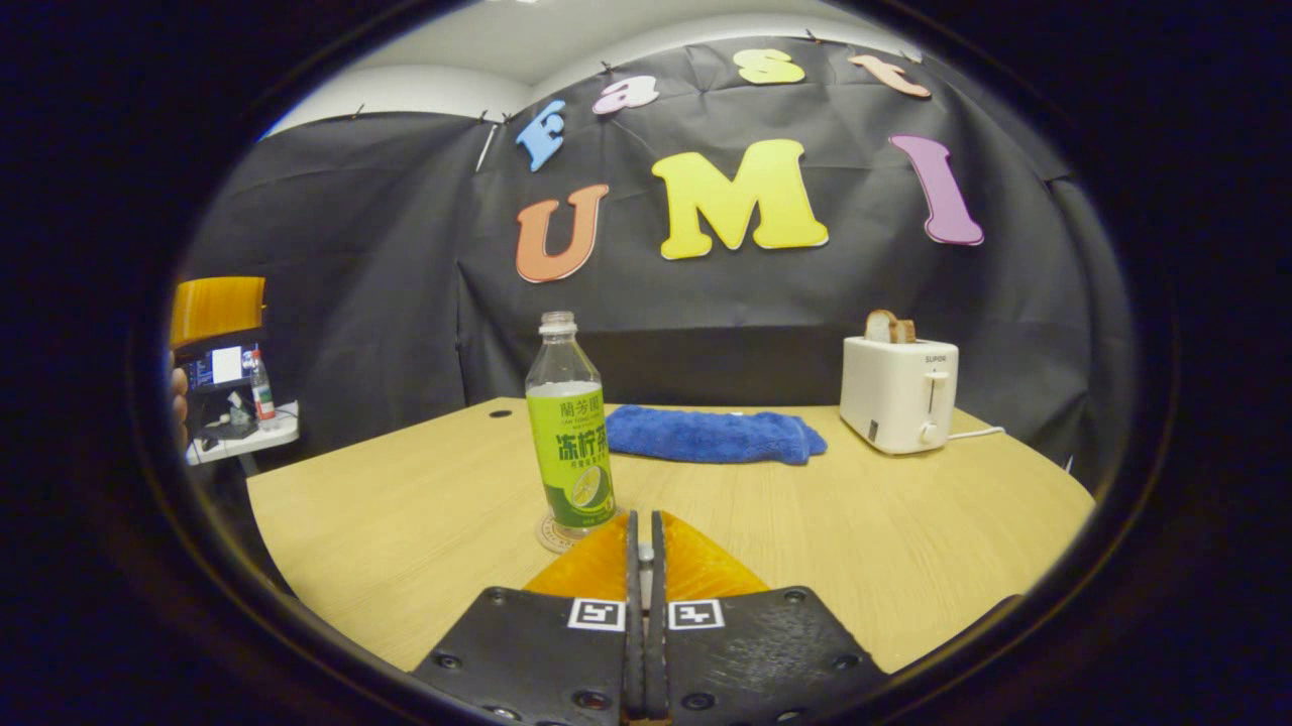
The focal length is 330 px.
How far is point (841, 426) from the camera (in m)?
0.503
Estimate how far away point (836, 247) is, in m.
0.497
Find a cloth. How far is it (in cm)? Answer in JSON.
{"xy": [648, 432], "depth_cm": 53.6}
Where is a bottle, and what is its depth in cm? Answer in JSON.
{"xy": [562, 381], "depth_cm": 22.0}
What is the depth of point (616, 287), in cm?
74.3
